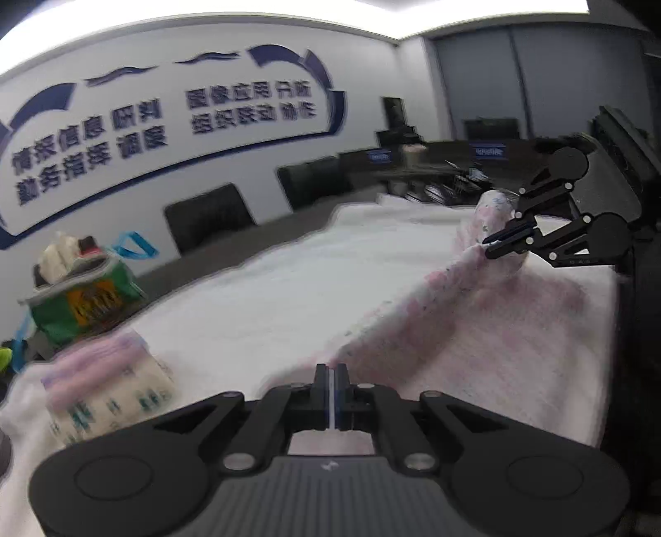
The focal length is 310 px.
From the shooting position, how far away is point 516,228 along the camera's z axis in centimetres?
25.1

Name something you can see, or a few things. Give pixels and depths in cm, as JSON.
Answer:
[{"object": "counter", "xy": [289, 290], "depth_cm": 50.9}]

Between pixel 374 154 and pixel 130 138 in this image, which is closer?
pixel 130 138

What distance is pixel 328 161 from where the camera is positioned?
1902 millimetres

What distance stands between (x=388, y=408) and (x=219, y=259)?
0.788 m

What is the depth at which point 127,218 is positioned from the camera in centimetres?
203.6

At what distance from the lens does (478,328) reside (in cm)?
30.1

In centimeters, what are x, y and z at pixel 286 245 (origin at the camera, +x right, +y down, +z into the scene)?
(-10.4, -12.9, 74.8)

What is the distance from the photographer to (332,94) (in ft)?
9.922

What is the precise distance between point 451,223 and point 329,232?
304mm

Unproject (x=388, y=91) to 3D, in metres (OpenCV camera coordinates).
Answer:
(0.866, -2.918, 3.541)

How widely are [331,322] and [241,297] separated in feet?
0.668

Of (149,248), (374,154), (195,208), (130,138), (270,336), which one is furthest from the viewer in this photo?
(374,154)

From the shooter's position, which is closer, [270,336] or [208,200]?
[270,336]

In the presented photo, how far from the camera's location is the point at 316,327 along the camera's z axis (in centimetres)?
39.0

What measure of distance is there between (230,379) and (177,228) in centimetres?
147.1

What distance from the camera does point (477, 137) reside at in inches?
84.99

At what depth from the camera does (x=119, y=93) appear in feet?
5.373
